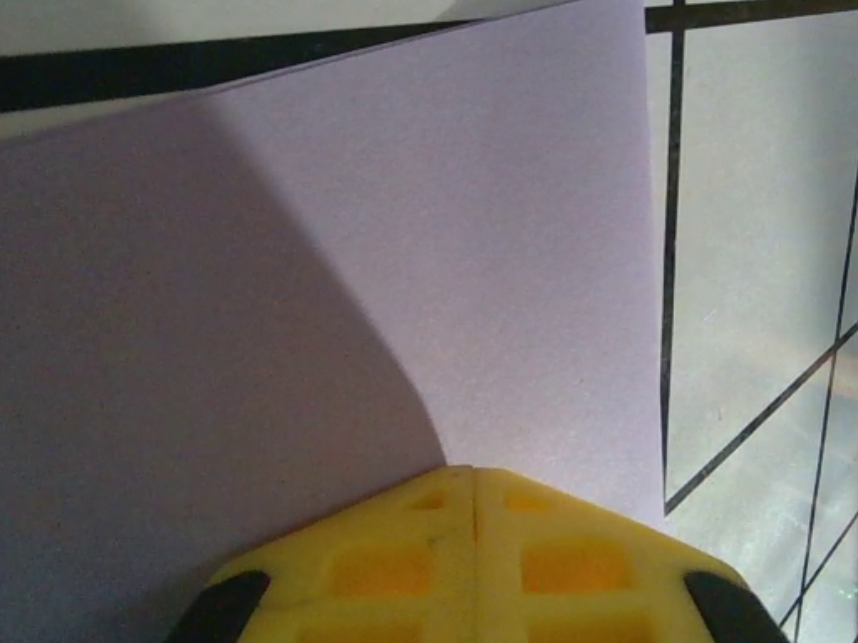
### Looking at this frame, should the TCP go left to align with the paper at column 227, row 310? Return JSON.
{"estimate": true}

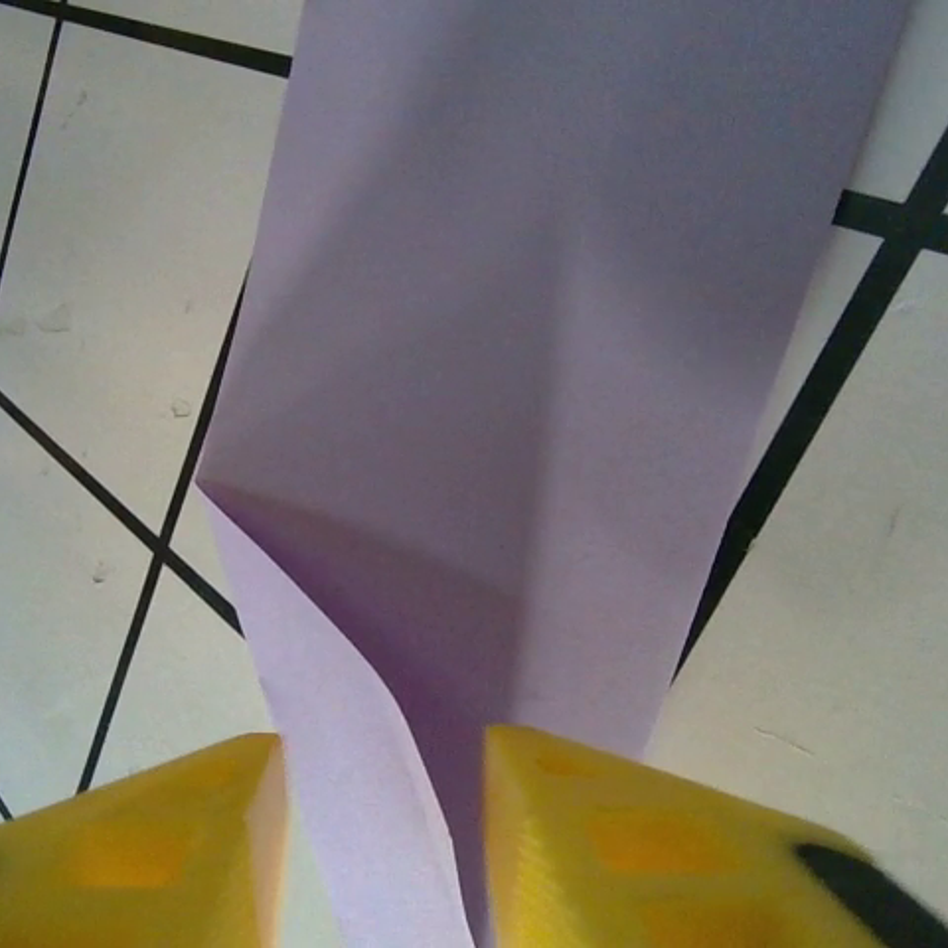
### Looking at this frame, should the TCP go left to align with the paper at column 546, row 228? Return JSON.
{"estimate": false}

